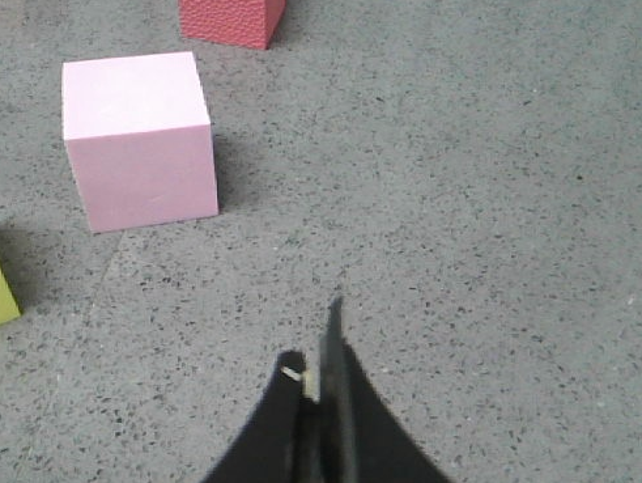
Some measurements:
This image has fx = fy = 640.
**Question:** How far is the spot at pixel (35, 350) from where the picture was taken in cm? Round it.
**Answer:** 27 cm

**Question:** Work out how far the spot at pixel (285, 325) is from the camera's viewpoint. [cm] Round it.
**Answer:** 29 cm

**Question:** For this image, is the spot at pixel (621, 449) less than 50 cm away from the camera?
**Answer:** yes

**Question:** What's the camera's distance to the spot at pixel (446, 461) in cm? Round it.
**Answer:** 25 cm

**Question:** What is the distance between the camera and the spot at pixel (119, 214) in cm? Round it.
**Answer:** 31 cm

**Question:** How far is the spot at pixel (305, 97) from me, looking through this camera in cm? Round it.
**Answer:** 40 cm

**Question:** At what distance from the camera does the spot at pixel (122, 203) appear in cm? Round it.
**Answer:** 30 cm

